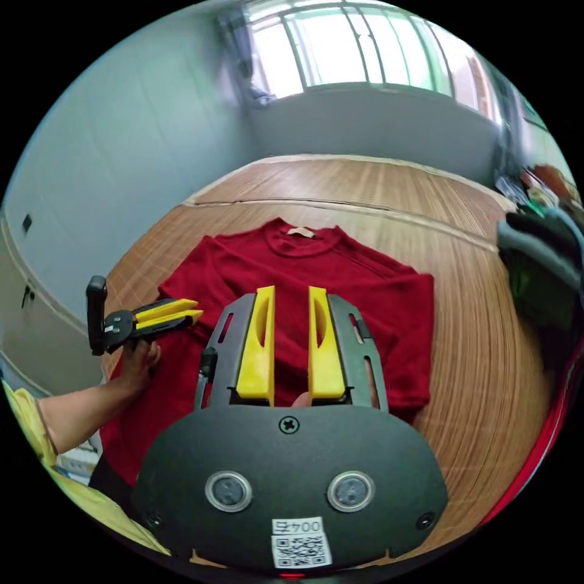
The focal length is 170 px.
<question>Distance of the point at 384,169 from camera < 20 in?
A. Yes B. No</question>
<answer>B. No</answer>
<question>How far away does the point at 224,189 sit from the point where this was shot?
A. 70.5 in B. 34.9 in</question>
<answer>B. 34.9 in</answer>
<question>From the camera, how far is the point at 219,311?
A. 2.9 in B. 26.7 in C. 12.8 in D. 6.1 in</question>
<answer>C. 12.8 in</answer>
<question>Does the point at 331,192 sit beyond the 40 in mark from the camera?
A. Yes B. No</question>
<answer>B. No</answer>
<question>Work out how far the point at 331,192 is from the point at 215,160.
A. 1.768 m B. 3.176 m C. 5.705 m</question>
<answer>A. 1.768 m</answer>
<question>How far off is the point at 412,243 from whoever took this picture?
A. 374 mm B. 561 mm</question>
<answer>A. 374 mm</answer>
